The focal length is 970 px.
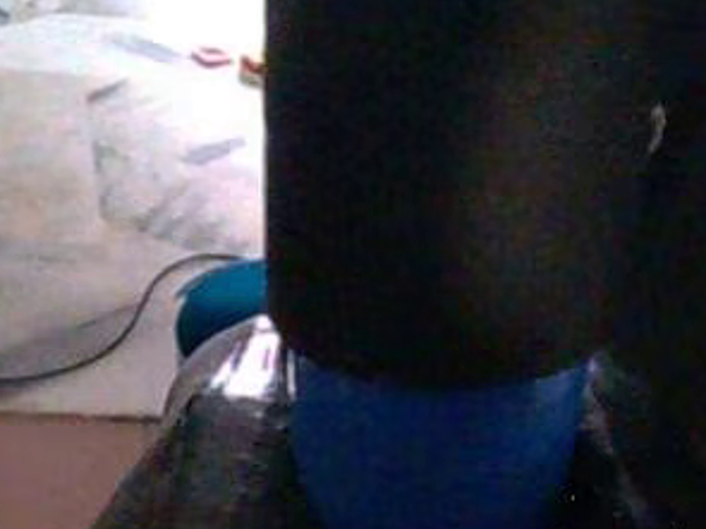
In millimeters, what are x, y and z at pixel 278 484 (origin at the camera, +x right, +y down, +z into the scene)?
(-5, 15, 64)

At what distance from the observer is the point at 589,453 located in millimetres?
72

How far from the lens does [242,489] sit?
63mm

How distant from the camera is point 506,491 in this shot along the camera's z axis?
0.214 feet

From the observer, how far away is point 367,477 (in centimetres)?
6.4

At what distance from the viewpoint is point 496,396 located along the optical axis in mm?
62

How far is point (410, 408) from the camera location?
0.061 m

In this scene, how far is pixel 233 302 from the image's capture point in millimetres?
1023

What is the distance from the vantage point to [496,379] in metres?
0.062

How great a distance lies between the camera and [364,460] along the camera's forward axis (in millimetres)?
63
